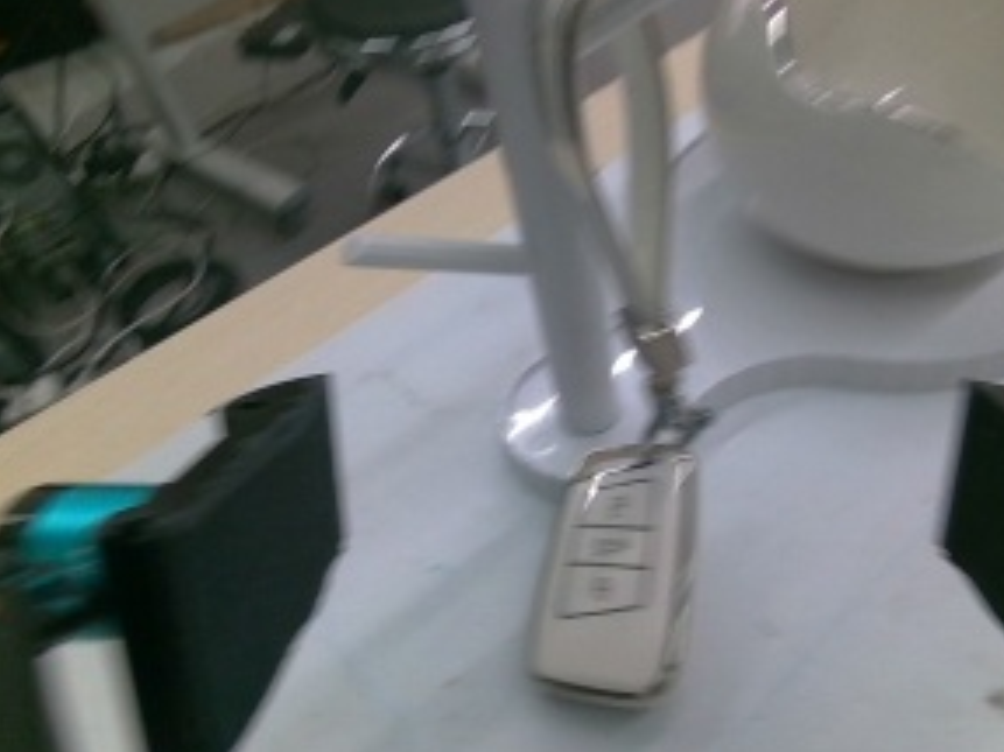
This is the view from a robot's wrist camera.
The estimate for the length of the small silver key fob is 0.07 m.
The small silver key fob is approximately 0.04 m in width.
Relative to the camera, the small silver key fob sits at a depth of 0.20 m.
